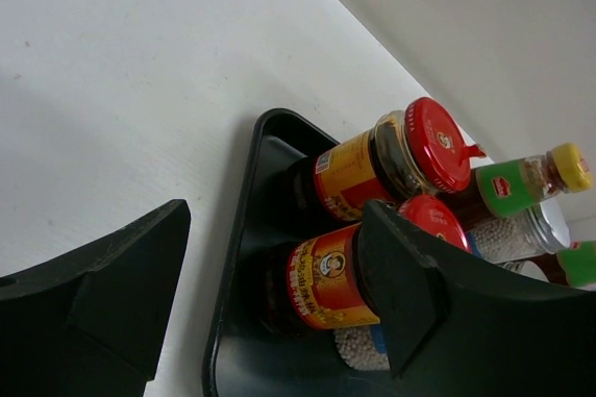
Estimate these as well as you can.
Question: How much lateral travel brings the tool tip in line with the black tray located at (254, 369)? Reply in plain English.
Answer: 0.016 m left to line up with the black tray.

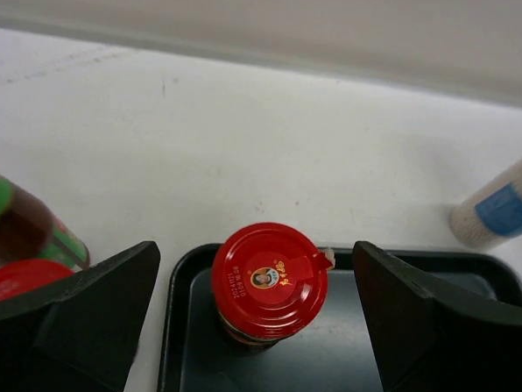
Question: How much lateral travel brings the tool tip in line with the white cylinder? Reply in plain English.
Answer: 0.228 m right to line up with the white cylinder.

